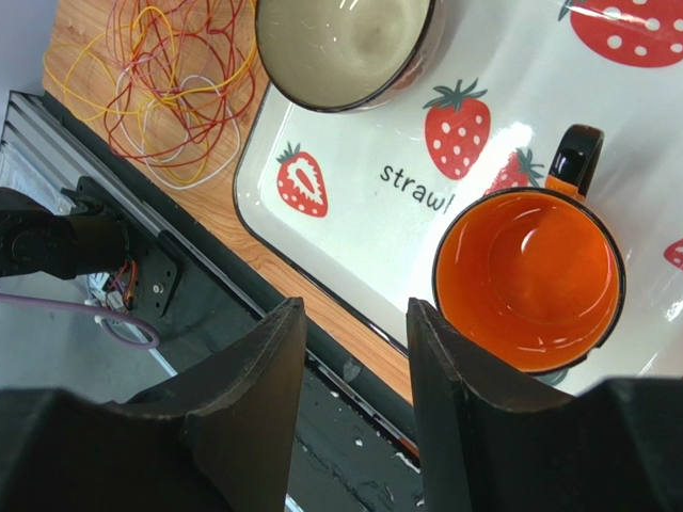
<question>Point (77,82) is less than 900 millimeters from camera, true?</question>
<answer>Yes</answer>
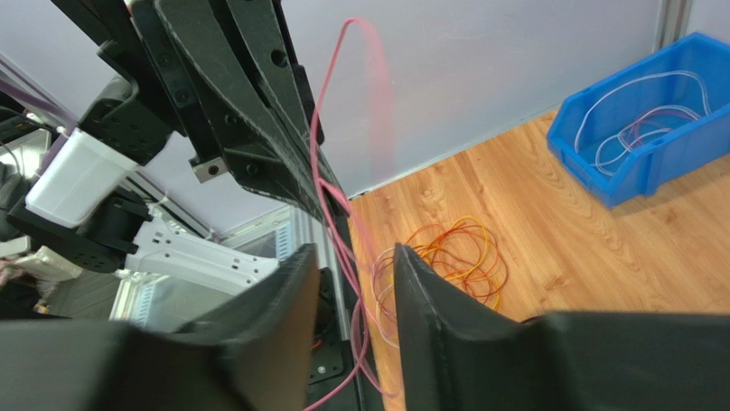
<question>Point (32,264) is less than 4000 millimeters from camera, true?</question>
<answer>Yes</answer>
